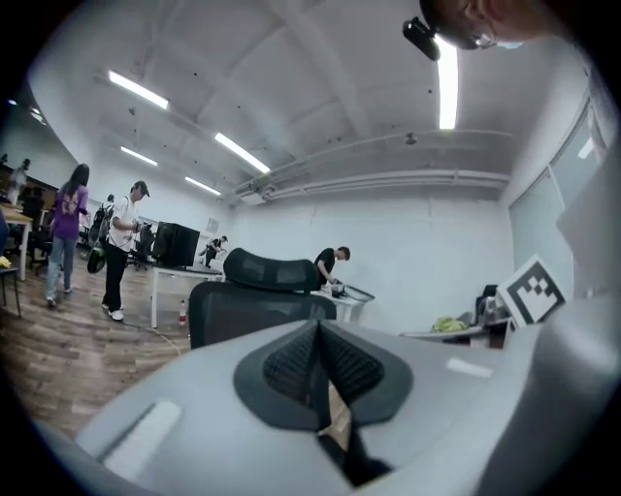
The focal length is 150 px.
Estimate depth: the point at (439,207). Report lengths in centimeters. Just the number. 207.6
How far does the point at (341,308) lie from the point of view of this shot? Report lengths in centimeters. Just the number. 254.4
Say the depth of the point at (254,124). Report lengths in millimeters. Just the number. 2426
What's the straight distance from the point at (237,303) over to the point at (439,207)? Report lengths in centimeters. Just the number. 310.9
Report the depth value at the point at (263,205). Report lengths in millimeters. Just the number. 4701
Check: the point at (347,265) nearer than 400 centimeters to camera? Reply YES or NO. YES
